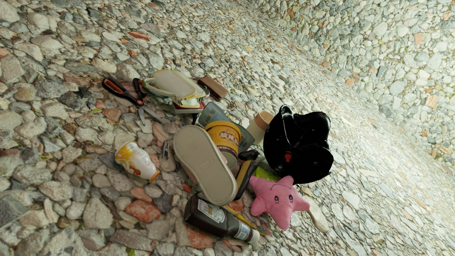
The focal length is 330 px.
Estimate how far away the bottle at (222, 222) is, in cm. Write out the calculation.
Opposite edges: (185, 206), (259, 238)
Real size: about 19.6 cm
Size in the image = sqrt((259 - 185)^2 + (238 - 206)^2) = 81 px
Depth = focal length * real size / size in the image = 330 * 19.6 / 81 = 79.9 cm
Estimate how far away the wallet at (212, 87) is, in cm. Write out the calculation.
Opposite edges: (200, 78), (224, 97)
Real size: about 12.2 cm
Size in the image = sqrt((224 - 200)^2 + (97 - 78)^2) = 31 px
Depth = focal length * real size / size in the image = 330 * 12.2 / 31 = 129.9 cm
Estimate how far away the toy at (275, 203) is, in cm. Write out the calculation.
Opposite edges: (251, 206), (310, 206)
Real size: about 17.0 cm
Size in the image = 310 - 251 = 59 px
Depth = focal length * real size / size in the image = 330 * 17.0 / 59 = 95.1 cm
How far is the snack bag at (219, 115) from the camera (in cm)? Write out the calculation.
Opposite edges: (202, 110), (248, 148)
Real size: about 19.1 cm
Size in the image = sqrt((248 - 202)^2 + (148 - 110)^2) = 60 px
Depth = focal length * real size / size in the image = 330 * 19.1 / 60 = 105.1 cm
